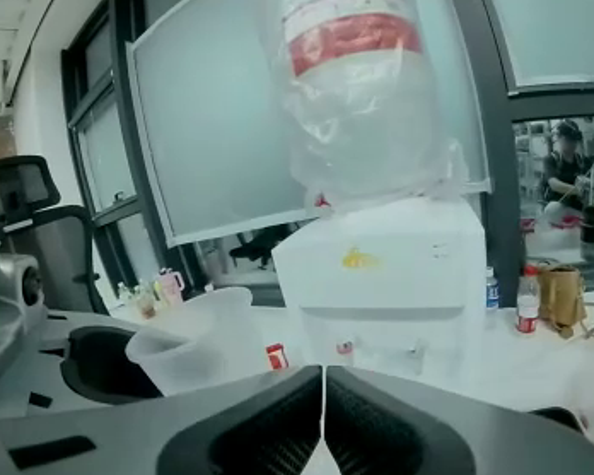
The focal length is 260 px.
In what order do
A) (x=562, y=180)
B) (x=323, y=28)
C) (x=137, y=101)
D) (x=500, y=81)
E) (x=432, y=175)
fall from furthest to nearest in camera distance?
(x=137, y=101)
(x=562, y=180)
(x=500, y=81)
(x=432, y=175)
(x=323, y=28)

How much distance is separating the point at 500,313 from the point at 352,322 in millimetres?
658

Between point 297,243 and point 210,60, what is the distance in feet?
3.751

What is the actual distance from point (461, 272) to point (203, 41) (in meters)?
1.401

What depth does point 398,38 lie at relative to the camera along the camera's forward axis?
281 mm

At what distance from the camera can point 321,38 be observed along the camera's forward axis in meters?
0.297

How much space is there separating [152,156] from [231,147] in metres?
0.617

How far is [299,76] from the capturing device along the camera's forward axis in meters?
0.334

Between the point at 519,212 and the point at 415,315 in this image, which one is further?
the point at 519,212

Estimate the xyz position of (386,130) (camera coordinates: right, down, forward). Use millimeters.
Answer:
(115, -142, 313)

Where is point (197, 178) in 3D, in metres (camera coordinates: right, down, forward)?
(-0.513, -0.301, 1.290)

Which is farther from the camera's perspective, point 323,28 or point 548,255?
point 548,255

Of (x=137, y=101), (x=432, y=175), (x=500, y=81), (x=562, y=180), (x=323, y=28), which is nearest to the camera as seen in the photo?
(x=323, y=28)

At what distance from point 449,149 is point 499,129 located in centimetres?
48.1

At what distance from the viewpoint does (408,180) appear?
1.144 ft

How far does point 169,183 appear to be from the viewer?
1402 mm

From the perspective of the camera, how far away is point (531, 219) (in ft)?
2.962

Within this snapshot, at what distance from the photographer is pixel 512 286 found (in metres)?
0.681

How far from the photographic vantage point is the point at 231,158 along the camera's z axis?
3.781 feet

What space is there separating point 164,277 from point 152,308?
303 mm

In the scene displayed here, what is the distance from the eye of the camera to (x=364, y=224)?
0.349m

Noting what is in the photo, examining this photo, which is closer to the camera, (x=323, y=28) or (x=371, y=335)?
(x=323, y=28)

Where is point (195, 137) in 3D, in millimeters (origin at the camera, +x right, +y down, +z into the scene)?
(-509, -492, 1220)
